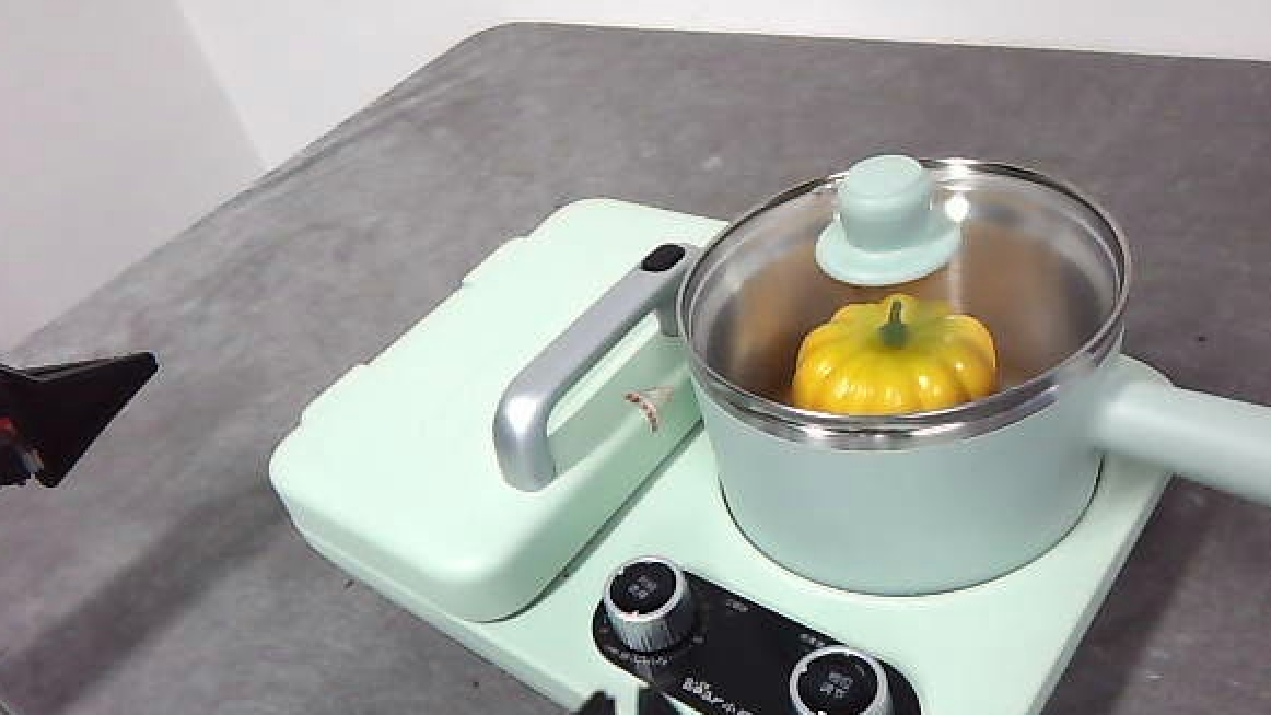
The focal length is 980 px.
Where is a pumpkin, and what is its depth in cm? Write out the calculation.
Pixel: (895, 355)
Endpoints: (797, 354), (996, 354)
Apparent span = 996 - 797 = 199 px
Real span ≈ 7.7 cm
Depth = focal length × real span / apparent span = 980 × 7.7 / 199 = 37.9 cm
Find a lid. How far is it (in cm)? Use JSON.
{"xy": [900, 239], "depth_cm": 33.1}
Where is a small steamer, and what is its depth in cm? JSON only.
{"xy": [913, 479], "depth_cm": 32.9}
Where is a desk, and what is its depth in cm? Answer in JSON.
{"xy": [235, 687], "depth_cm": 50.1}
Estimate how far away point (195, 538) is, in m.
0.591
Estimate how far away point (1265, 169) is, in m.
0.576
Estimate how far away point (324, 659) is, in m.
0.499
